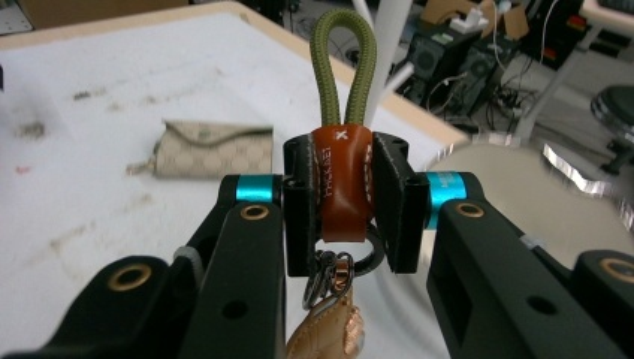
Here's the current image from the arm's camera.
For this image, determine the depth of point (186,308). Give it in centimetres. 6.3cm.
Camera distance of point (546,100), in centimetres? 145.6cm.
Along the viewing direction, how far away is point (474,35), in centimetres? 146.7cm.
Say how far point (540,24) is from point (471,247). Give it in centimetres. 264.5cm.
